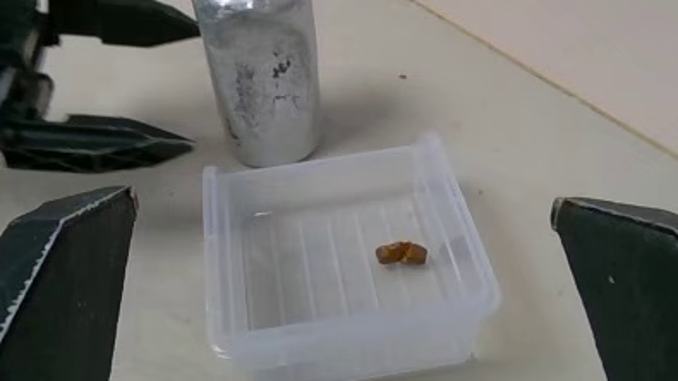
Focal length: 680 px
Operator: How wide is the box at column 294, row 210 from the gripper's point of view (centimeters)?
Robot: 10.9 centimeters
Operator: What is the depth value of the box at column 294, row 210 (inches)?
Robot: 12.6 inches, roughly.
